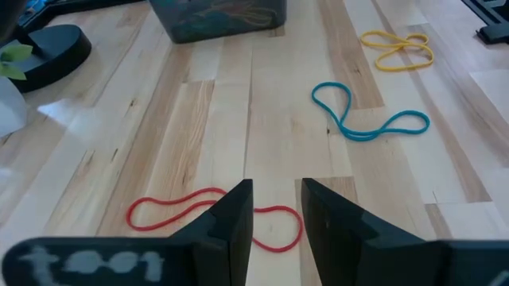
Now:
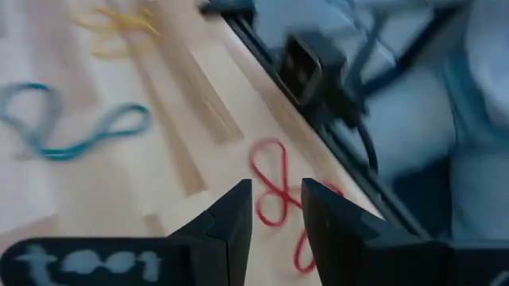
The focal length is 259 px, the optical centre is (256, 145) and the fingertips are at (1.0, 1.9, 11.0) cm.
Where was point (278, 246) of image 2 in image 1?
out of view
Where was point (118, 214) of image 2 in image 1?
[401, 195]
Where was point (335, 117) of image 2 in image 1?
out of view
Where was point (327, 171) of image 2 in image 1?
out of view
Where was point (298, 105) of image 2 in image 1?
out of view
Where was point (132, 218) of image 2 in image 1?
[414, 203]
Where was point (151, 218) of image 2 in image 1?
[433, 208]
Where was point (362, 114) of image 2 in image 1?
out of view
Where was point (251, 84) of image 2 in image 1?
out of view
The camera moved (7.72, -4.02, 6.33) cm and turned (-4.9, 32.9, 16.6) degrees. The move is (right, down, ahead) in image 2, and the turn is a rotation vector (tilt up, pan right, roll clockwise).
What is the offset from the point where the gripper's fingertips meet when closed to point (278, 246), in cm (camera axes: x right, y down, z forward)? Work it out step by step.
Same point in image 1: out of view, so can't triangulate
Estimated depth ≈ 16.1 cm
Right of the camera = (x - centre x) * depth / focal length = (278 - 256) * 16.1 / 259 = 1.4 cm
Down from the camera = (y - centre y) * depth / focal length = (246 - 145) * 16.1 / 259 = 6.3 cm
Offset = (right, down, depth) - fingertips = (1.4, 6.3, 16.1) - (1.0, 1.9, 11.0) = (0.4, 4.4, 5.1) cm
Between the fingers? no
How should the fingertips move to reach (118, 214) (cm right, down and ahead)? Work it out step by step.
Same point in image 1: (401, 195)
Lens distortion: small
With the camera's turn undone = (401, 195) rotated by (4.9, -32.9, -16.6) degrees = (245, 150)
Parallax in x = 245 - 118 = 127 px
Pixels from centre = 245 - 256 = -11 px
Depth = (focal length * move right - pixels from centre * move ahead) / parallax = (259 * 7.72 - (-11) * 6.33) / 127 = (1999.48 - (-69.63)) / 127 = 2069.11 / 127 = 16.3 cm
Right of the camera = (x - centre x) * depth / focal length = (118 - 256) * 16.3 / 259 = -8.7 cm
Down from the camera = (y - centre y) * depth / focal length = (214 - 145) * 16.3 / 259 = 4.3 cm
Offset = (right, down, depth) - fingertips = (-8.7, 4.3, 16.3) - (1.0, 1.9, 11.0) = (-9.7, 2.4, 5.3) cm
Between the fingers? no
